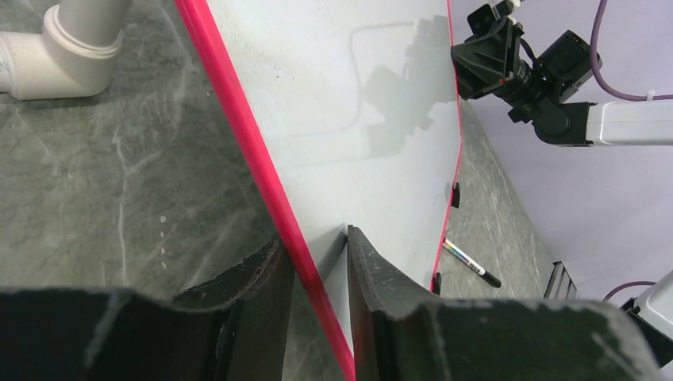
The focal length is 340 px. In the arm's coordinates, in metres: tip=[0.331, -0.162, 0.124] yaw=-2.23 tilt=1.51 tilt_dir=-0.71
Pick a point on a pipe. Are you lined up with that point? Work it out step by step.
Pipe: pixel (57, 63)
Spot straight below the gripper: (321, 232)
Offset right in the picture ≈ -0.125 m
Offset up in the picture ≈ 0.086 m
Picture right, in the arm's axes = (cos(yaw), sin(yaw)) = (cos(-2.23), sin(-2.23)) = (-0.612, -0.790)
Picture up, in the arm's axes = (-sin(yaw), cos(yaw)) = (0.790, -0.612)
Move = offset right * picture right + offset up * picture up = -0.125 * (-0.612, -0.790) + 0.086 * (0.790, -0.612) = (0.144, 0.046) m
Goal = tip + move = (0.331, -0.162) + (0.144, 0.046) = (0.475, -0.116) m
Distance to move = sqrt(0.144^2 + 0.046^2) = 0.151 m
Lined up (within 0.02 m)? 0.151 >= 0.02, so no
